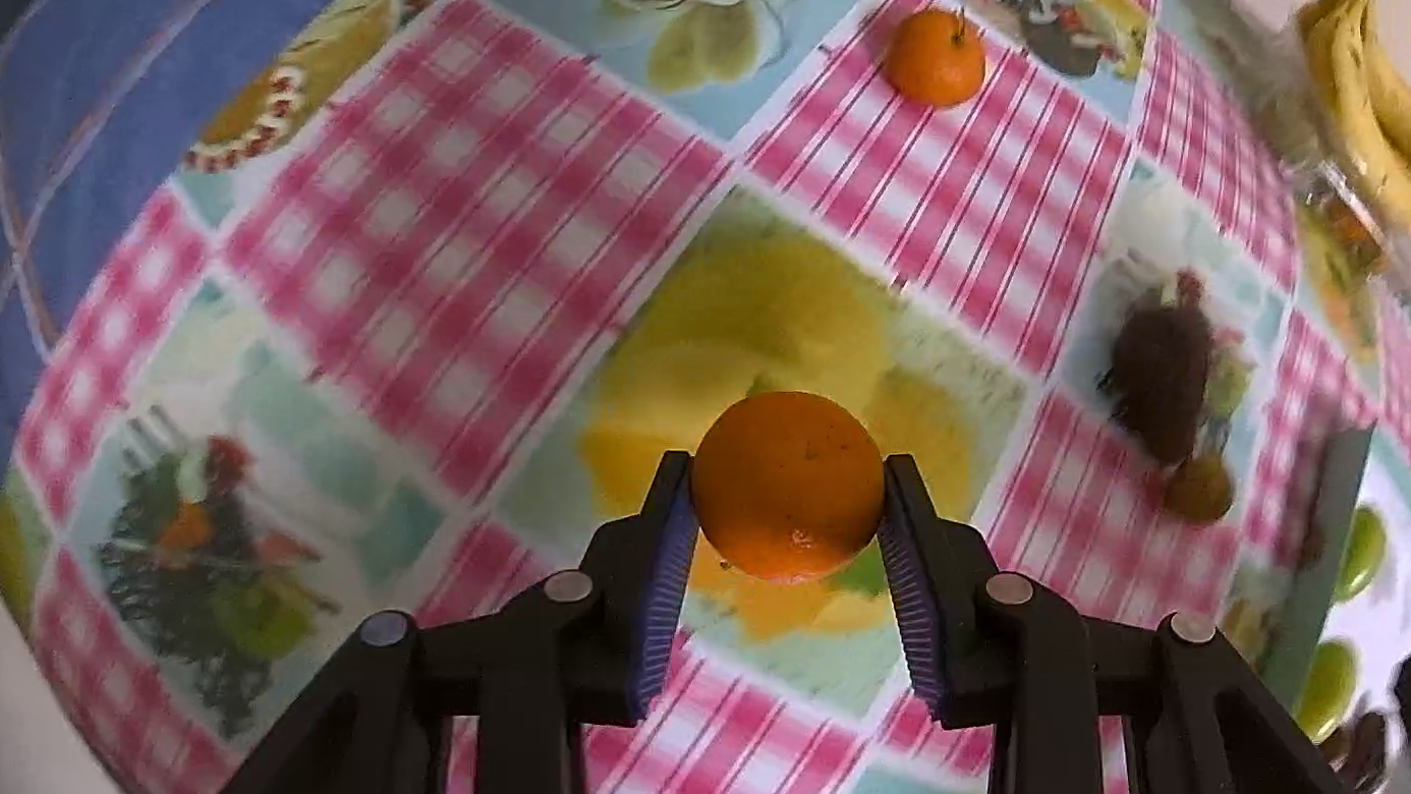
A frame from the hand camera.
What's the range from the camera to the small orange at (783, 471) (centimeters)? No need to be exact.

10 cm

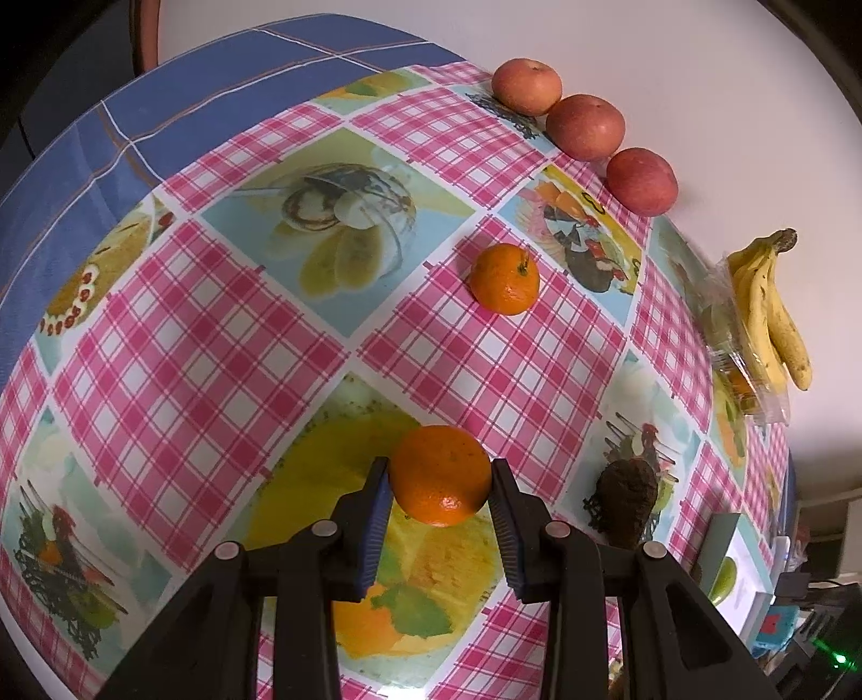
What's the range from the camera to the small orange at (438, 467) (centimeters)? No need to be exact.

10 cm

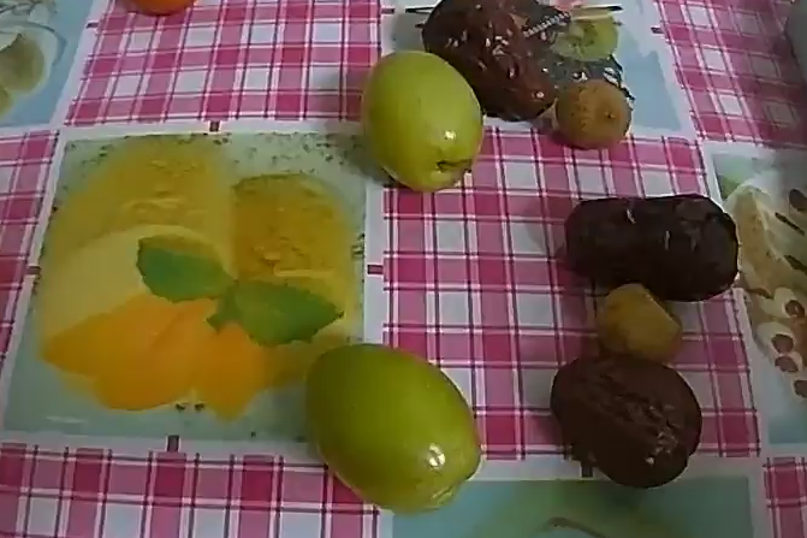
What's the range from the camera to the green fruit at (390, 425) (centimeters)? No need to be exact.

18 cm

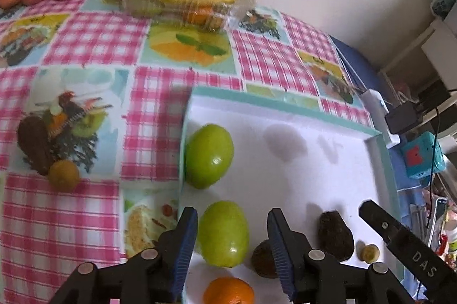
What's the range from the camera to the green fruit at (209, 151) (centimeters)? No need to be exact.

16 cm

